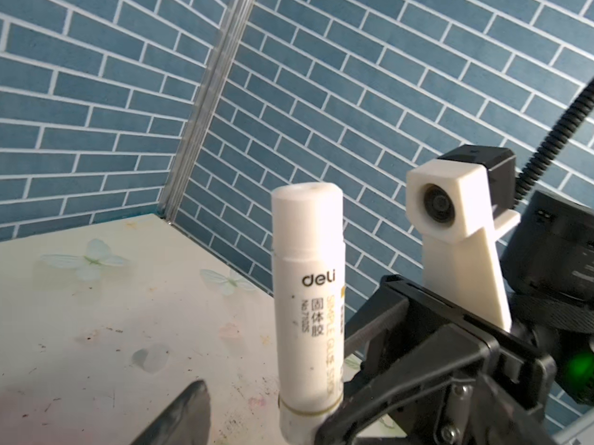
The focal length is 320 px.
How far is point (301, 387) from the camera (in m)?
0.112
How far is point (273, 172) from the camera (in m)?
0.728
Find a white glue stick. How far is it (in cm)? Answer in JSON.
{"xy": [307, 206], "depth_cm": 9.8}
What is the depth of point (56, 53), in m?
0.442
